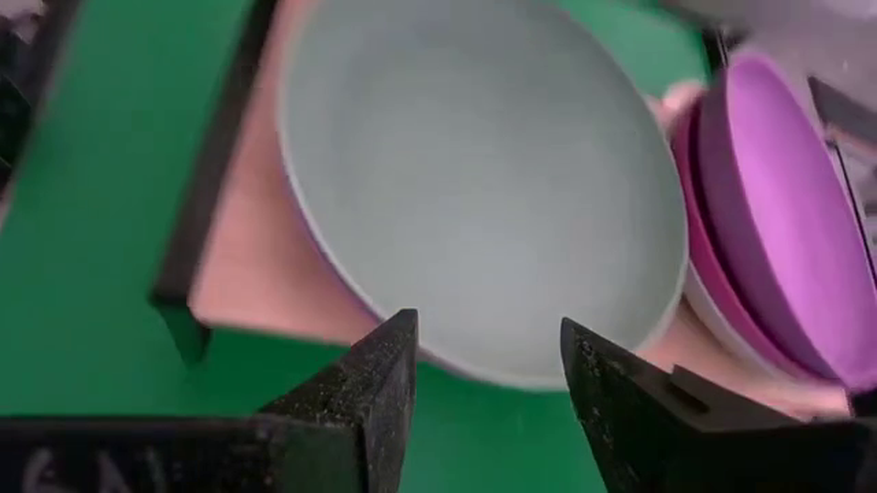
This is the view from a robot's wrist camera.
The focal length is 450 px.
Q: To get to the grey-white plate @ (483, 170) in this view, which way must the purple plate @ (789, 245) slide, left or right?
A: left
Q: Does moving the gripper forward 30 centimeters result in the fingertips passing the purple plate @ (789, 245)?
A: yes
Q: Can you tell me whether the gripper should move up or down in the image to get away from the grey-white plate @ (483, 170)?
A: down
Q: Quick check: if the gripper pushes 5.7 centimeters straight ahead, do the fingertips go beyond the grey-white plate @ (483, 170)?
A: no
Q: In image coordinates, must the grey-white plate @ (483, 170) move up or down to reach the purple plate @ (789, 245)?
A: down
